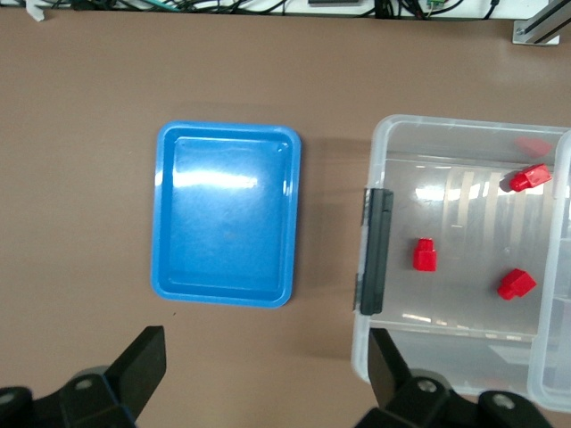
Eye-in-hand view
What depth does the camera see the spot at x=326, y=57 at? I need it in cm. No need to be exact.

Approximately 64 cm

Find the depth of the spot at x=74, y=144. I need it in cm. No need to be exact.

Approximately 67 cm

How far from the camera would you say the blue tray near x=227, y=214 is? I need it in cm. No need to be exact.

Approximately 66 cm

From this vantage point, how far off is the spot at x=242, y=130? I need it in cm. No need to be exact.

Approximately 62 cm

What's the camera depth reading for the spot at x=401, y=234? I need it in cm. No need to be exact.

Approximately 64 cm

